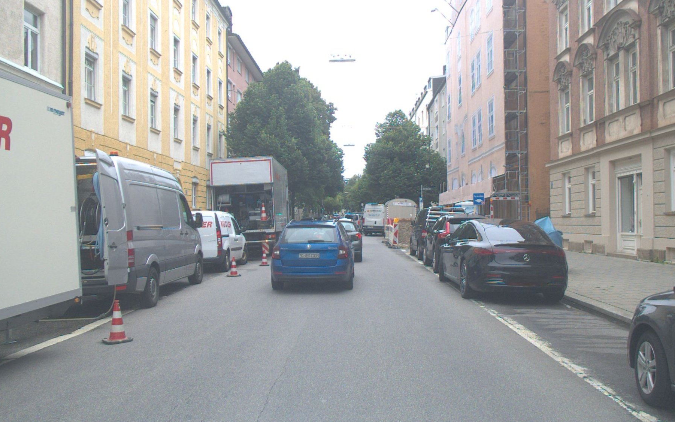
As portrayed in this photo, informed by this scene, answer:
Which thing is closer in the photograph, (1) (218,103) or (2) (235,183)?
(2) (235,183)

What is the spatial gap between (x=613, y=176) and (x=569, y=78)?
5.89 meters

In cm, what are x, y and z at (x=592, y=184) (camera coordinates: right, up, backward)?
(1013, 102, -2389)

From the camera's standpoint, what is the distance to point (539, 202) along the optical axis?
3138cm

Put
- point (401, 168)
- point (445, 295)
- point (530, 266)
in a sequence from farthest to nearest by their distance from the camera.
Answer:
1. point (401, 168)
2. point (445, 295)
3. point (530, 266)

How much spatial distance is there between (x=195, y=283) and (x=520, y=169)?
70.0 feet

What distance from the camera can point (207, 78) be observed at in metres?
41.5

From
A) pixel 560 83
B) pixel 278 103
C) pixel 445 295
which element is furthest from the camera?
pixel 278 103

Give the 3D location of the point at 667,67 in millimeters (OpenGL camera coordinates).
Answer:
(9736, 4025, -17736)

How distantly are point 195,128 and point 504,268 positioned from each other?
31.6 m

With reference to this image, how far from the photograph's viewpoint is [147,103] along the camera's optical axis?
29.6 metres

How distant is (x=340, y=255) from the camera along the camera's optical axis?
39.6ft

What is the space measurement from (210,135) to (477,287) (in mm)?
34321

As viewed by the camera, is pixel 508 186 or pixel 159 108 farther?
pixel 508 186

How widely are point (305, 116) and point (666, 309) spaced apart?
38968 millimetres

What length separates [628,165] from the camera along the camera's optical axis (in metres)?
20.6

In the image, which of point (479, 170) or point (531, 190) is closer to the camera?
point (531, 190)

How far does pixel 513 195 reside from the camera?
33119 millimetres

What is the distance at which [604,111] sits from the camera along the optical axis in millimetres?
21909

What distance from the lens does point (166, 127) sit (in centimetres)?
3256

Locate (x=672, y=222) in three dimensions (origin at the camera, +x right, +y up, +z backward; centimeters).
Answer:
(970, -31, -1741)

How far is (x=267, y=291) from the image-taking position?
12.9 meters

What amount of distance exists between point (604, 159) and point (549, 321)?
14.9 metres
